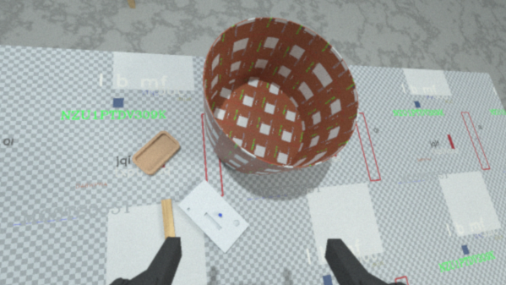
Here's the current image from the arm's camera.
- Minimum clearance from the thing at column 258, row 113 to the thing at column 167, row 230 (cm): 12
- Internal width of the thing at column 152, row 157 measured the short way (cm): 4
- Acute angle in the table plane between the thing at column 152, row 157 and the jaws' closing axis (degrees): 50
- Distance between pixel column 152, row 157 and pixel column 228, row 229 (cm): 20
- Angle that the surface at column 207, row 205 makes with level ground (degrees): 0
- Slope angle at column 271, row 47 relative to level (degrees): 86
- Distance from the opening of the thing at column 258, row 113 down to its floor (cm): 15
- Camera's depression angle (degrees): 66
